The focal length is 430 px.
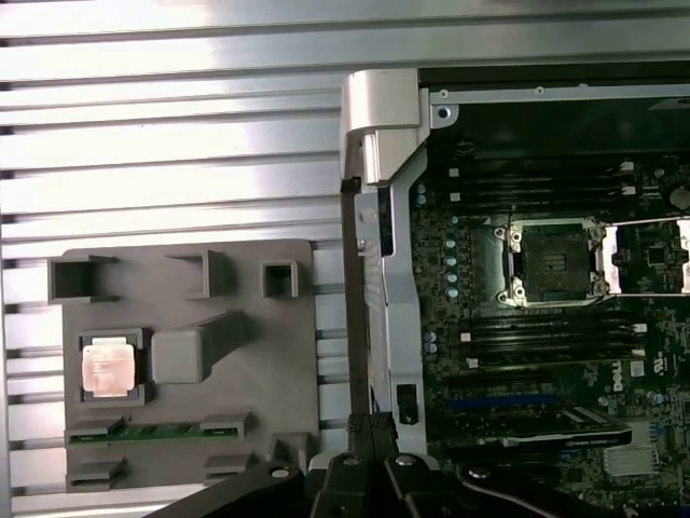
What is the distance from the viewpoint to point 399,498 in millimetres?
103

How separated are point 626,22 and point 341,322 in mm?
379

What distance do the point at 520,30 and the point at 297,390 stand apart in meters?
0.381

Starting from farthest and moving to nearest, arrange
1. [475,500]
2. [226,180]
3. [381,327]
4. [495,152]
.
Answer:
[226,180] → [495,152] → [381,327] → [475,500]

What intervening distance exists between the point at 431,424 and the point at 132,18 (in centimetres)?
43.3

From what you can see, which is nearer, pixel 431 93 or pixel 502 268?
pixel 431 93

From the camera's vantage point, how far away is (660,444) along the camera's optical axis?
14.29 inches

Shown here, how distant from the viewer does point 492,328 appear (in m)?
0.362

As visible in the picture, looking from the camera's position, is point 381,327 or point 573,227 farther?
point 573,227

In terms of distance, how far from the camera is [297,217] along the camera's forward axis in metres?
0.382

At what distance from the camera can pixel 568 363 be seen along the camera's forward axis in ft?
1.191

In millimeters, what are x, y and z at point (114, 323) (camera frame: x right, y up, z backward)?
(-199, -51, -370)

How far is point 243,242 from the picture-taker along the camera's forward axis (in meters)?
0.375

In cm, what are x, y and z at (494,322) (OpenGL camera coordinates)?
(12.8, -4.9, -36.2)

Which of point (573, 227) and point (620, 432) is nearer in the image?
point (620, 432)

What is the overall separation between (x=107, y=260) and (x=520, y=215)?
1.165 feet

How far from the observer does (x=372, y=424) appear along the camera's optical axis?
0.514ft

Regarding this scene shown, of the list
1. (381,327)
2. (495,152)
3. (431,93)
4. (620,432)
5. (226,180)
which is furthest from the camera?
(226,180)

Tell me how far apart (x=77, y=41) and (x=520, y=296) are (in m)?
0.453

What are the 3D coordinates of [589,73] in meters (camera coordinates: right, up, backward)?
(0.126, 0.098, -0.217)

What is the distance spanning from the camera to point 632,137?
1.063 feet

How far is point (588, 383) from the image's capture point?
364 mm

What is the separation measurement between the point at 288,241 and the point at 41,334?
0.234 m
